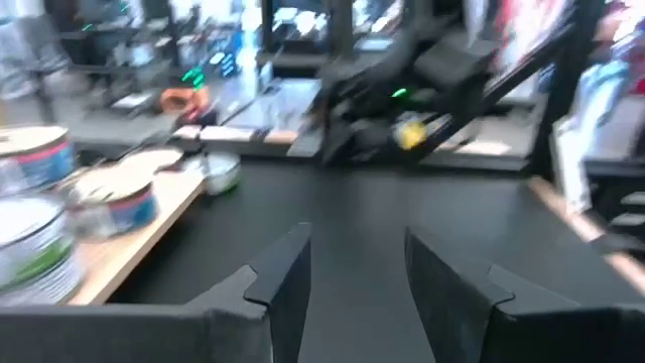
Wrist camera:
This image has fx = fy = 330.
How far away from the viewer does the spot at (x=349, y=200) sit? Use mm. Roughly 489 millimetres.
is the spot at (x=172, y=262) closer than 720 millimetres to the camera yes
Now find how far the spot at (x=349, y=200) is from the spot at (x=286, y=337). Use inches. approx 16.4 inches
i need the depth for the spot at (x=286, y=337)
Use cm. It's 7.5 centimetres away.
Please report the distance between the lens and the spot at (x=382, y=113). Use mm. The depth is 410 millimetres.
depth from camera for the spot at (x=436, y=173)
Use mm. Close to 581 millimetres.
